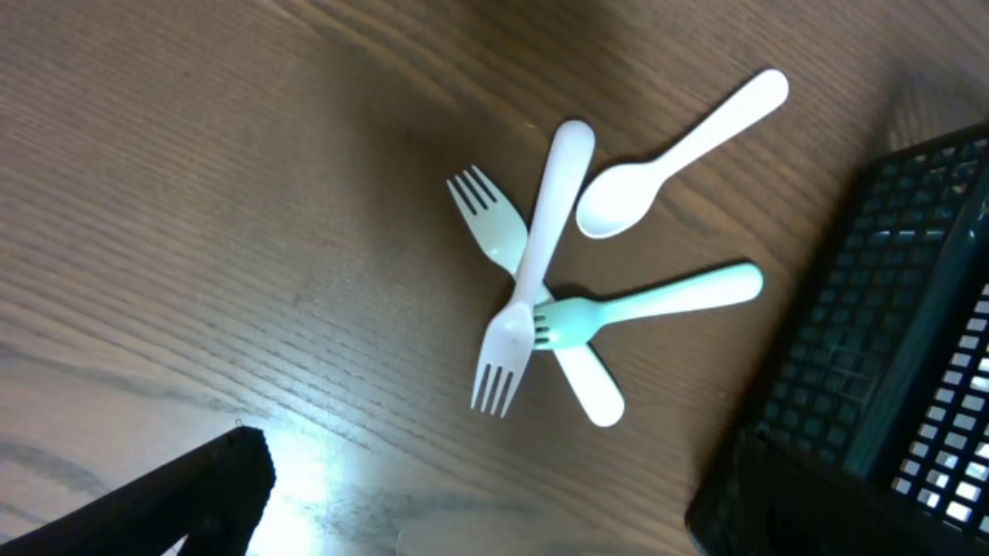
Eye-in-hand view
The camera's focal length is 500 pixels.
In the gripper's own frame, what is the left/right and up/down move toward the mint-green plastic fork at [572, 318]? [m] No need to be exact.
0.04 m to the right; 0.06 m down

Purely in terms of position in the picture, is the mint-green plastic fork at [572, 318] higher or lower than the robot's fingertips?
higher

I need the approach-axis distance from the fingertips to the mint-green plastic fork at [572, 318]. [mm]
~158 mm

